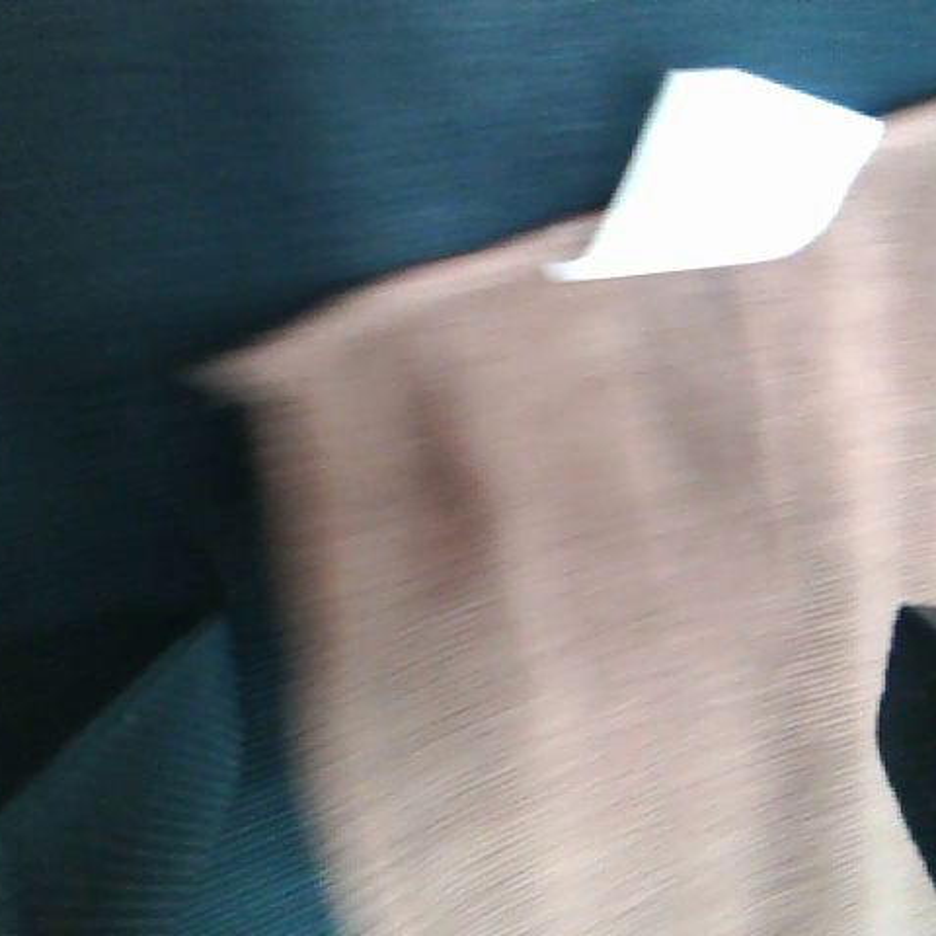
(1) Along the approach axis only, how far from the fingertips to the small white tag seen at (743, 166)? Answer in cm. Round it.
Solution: Roughly 5 cm
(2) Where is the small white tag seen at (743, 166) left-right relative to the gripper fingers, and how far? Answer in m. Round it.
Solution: Right by 0.03 m
